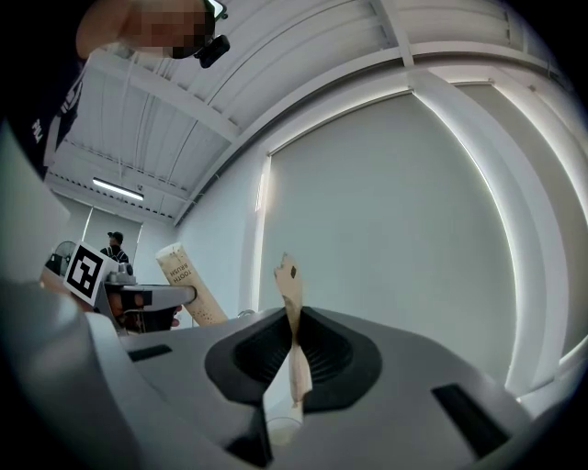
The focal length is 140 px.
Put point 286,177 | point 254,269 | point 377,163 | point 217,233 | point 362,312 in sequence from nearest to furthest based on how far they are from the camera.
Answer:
point 362,312 → point 377,163 → point 254,269 → point 286,177 → point 217,233

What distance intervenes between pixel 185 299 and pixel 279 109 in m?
1.67

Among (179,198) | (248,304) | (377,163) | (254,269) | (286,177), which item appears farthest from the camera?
(179,198)

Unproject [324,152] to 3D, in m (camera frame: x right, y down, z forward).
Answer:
(0.236, -0.694, 1.019)

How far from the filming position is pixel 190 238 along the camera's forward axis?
220.4 centimetres

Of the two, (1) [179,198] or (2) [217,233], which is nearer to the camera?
(2) [217,233]

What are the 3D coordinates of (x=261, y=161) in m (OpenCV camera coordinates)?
(-0.380, -0.842, 1.387)

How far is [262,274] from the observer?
1.07 metres

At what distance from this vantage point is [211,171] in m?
1.83

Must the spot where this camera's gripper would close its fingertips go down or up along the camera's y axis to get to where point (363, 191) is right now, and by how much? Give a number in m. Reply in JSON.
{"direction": "up", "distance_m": 0.332}

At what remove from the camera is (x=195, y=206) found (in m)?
2.57

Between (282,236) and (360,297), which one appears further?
(282,236)

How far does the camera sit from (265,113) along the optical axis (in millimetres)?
1127

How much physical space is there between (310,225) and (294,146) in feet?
3.07

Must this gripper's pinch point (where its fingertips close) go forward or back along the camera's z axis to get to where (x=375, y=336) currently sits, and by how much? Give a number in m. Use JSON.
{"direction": "back", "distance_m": 0.046}

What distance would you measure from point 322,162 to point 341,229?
59.6 cm

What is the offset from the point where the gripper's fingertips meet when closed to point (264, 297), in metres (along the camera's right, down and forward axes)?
(-0.237, 0.411, 0.895)

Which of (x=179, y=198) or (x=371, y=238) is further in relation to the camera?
(x=179, y=198)

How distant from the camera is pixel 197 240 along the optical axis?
186.6 cm

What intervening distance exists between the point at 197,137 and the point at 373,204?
2259mm

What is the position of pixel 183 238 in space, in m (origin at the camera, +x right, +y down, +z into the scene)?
(-2.569, 0.014, 2.656)

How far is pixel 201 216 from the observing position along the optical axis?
2.04 metres

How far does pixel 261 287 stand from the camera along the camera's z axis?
3.418ft

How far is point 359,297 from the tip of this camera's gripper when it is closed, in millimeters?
675

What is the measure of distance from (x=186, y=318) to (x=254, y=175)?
73.85 inches

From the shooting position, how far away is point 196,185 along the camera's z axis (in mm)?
2330

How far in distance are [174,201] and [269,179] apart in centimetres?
309.2
